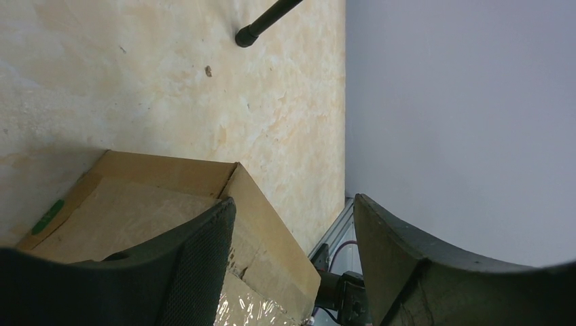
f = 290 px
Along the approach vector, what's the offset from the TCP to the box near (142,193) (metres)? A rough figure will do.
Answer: Approximately 0.01 m.
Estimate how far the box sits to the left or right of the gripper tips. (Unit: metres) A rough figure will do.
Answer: Left: 0.08 m.
